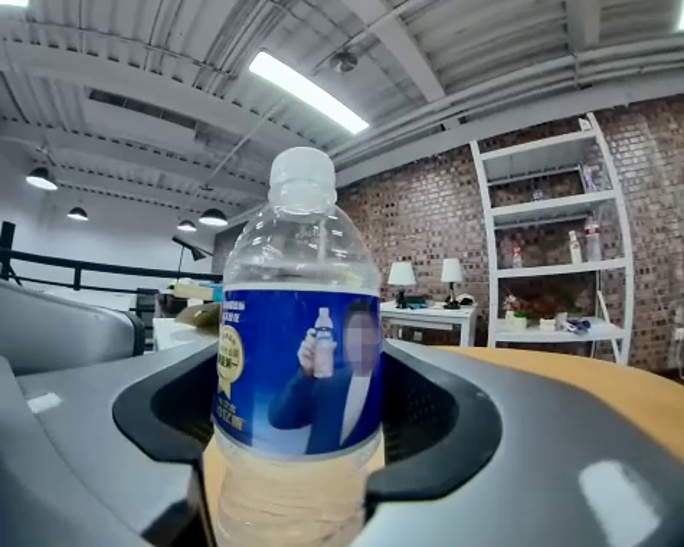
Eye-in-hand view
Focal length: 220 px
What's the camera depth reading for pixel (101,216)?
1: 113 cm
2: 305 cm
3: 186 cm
2
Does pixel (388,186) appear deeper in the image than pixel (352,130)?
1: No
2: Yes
2
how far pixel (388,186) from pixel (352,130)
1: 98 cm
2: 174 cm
1
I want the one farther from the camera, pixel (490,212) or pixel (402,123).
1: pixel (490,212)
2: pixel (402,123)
2
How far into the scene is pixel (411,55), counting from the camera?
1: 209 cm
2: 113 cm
2
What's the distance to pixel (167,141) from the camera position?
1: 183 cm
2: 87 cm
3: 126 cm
1
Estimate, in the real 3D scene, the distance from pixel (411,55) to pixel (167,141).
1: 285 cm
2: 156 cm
1
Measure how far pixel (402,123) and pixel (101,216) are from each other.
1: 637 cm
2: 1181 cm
1
